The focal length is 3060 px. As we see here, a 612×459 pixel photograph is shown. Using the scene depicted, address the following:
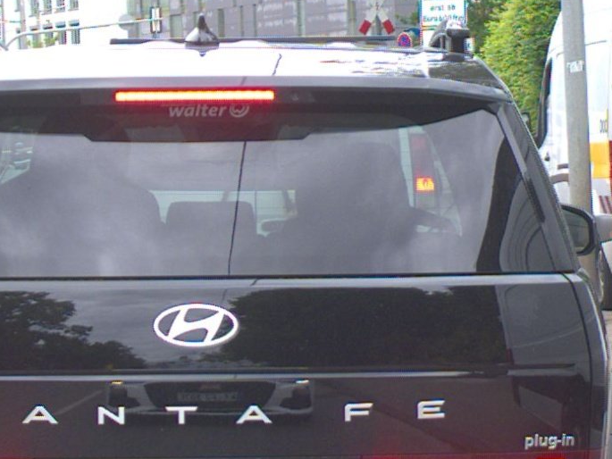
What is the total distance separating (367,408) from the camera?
19.6 ft

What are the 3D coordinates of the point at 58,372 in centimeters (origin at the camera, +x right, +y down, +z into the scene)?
(-49, 28, 612)

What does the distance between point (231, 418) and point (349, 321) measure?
30 cm

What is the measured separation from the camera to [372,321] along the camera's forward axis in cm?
610

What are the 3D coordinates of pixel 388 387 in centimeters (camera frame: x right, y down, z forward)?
(16, 31, 603)

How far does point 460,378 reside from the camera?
19.9 ft

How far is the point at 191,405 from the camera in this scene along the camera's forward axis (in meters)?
6.02

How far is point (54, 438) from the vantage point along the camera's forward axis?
599cm

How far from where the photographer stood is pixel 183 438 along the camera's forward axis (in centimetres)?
591

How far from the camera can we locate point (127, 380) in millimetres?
5663

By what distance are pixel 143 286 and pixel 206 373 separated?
2.16ft

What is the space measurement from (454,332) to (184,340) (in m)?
0.53

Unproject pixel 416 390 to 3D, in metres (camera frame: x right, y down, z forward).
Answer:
(0.22, 0.32, 6.09)

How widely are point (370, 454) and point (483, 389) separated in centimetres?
27

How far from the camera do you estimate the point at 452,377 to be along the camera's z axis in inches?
236

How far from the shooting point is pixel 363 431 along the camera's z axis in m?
6.00
